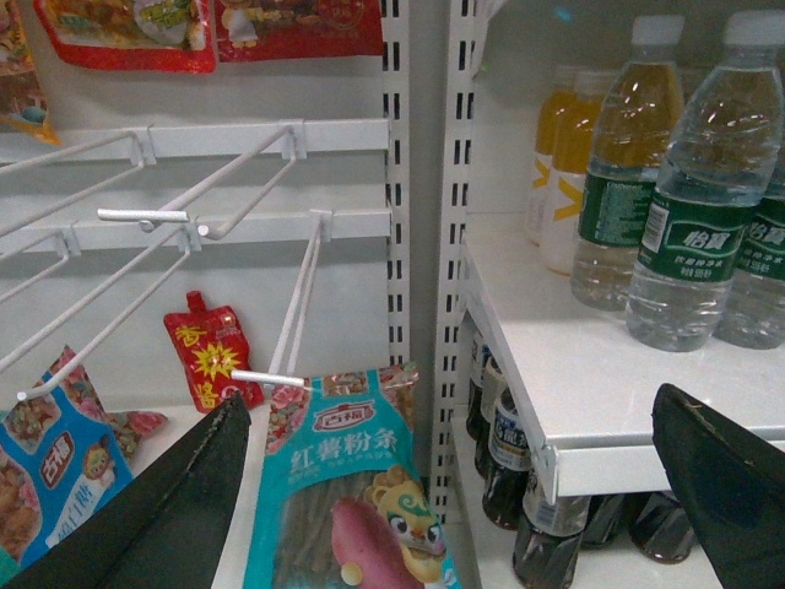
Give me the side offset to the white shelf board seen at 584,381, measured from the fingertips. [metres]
0.121 metres right
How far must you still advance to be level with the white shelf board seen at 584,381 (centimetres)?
roughly 19.8 centimetres
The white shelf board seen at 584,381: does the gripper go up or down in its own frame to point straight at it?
down
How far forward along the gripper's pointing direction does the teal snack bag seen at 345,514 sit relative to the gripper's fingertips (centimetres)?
roughly 23.0 centimetres
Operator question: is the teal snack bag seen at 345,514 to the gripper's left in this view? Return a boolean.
true
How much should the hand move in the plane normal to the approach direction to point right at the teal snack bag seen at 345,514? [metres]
0.063 metres left and 0.343 metres down
